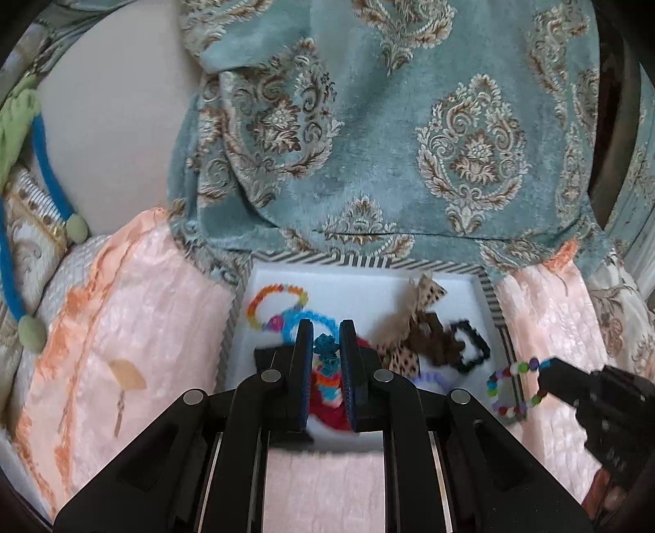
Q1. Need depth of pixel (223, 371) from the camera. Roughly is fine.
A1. approx. 225 mm

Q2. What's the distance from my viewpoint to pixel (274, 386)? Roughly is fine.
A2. approx. 74 mm

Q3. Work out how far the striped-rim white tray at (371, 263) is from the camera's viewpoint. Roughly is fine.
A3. approx. 325 mm

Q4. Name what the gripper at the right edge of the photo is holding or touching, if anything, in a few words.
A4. a multicoloured beaded bracelet

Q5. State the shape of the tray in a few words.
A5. roughly rectangular

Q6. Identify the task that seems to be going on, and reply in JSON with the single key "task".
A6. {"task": "sorting bracelets and hair ties with a tray"}

